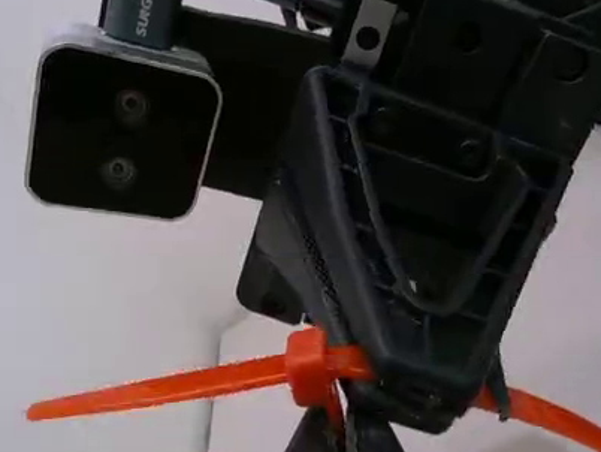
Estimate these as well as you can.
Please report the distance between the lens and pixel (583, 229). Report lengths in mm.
645 millimeters
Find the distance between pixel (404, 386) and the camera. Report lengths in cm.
7.6 centimeters
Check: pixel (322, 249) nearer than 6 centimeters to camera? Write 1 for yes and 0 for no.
0
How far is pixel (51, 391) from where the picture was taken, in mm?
613 millimeters
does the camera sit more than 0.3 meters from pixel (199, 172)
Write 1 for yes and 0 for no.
0
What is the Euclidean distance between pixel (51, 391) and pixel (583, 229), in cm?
60.1 centimeters
